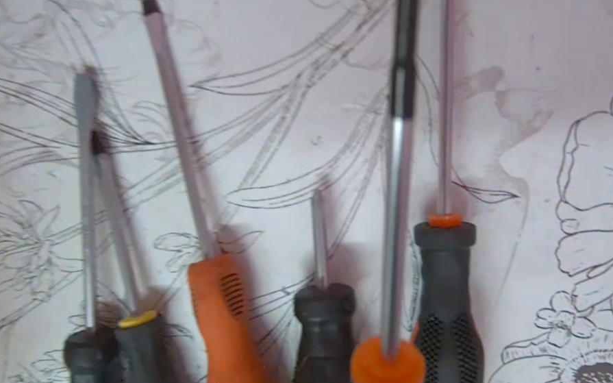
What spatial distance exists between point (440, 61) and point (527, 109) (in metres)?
0.041

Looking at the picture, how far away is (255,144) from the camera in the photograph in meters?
0.200

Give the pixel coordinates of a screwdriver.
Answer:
[396,212]

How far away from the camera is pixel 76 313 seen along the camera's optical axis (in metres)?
0.224

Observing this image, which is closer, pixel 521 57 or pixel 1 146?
pixel 521 57

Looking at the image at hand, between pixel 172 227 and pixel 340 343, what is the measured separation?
0.284 ft

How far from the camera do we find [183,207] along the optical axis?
0.686ft

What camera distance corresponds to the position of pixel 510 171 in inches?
7.20

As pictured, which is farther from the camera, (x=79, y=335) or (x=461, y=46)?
(x=79, y=335)

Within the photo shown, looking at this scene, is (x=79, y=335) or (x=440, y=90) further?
(x=79, y=335)

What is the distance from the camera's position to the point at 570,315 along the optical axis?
0.608 feet

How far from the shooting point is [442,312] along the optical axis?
0.564 feet

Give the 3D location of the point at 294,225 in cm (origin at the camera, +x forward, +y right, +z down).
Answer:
(20.2, -0.4, 1.4)

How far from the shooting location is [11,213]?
0.222 metres

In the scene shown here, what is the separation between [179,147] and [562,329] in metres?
0.179

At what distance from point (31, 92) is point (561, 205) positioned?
22.5cm

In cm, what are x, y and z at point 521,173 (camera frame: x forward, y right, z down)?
(18.2, 9.0, -0.7)

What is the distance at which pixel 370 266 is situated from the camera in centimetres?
19.9
